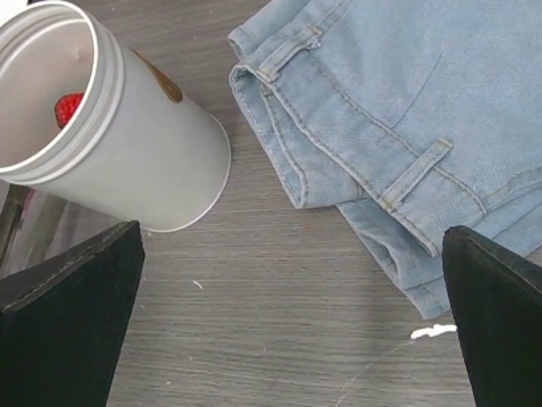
Q: What's the left-right separation from the fingertips to the denim cloth at [427, 88]?
A: 3.5 inches right
Q: State the distance between the gripper fingertips and the brown oval label at [170, 88].
A: 8.7 inches
Q: Question for the scene: gripper goes 13 inches ahead in its facing direction — is the denim cloth at [427, 88] still beyond it?
A: no
